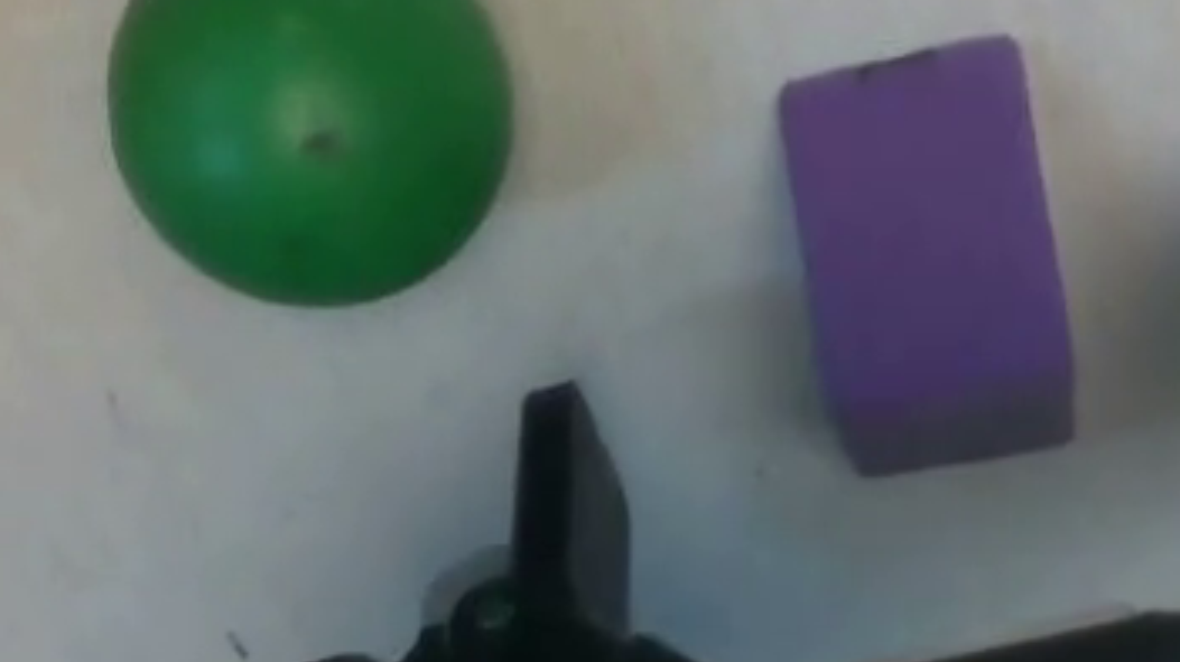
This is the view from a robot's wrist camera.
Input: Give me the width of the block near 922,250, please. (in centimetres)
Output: 2.9 cm
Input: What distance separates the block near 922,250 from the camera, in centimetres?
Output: 23.7 cm
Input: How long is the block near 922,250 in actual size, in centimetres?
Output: 5.1 cm
